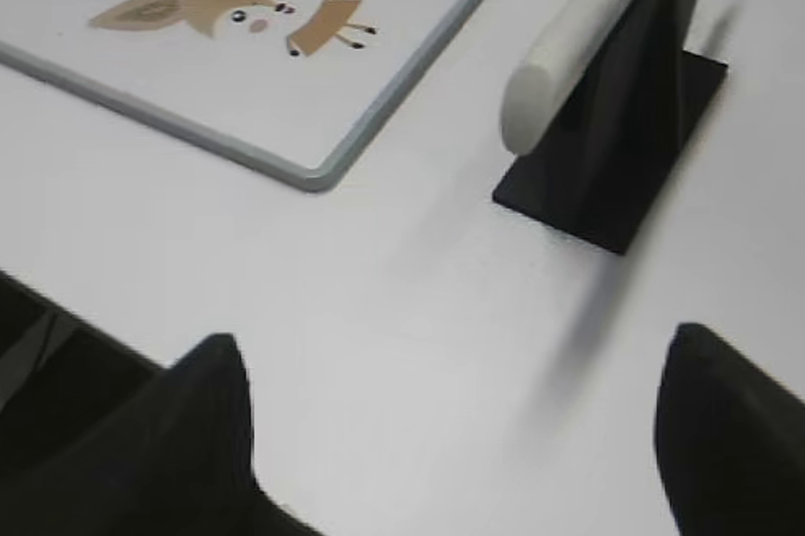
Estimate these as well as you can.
the board near <279, 72> offset from the jaw tips along pointing direction (centimetres): 41.5
left or right from the gripper to the board near <279, 72>: left
